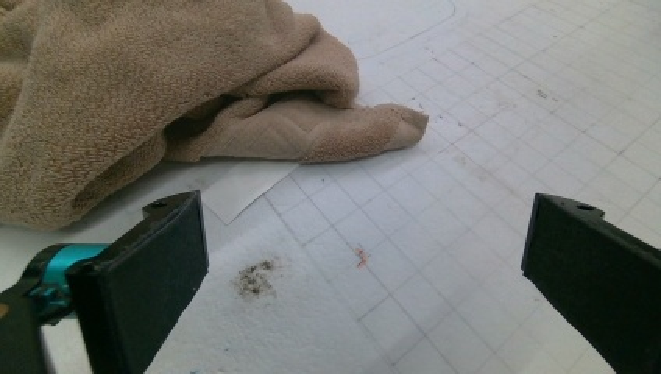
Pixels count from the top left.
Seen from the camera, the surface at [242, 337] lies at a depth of 15.6 centimeters.
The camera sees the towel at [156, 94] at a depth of 16.5 centimeters.
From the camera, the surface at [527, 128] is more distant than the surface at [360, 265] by 5.8 centimeters.
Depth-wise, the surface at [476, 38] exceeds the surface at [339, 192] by 9.8 centimeters.
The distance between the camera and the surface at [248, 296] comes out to 16.7 centimeters.
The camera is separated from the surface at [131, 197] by 20.0 centimeters.
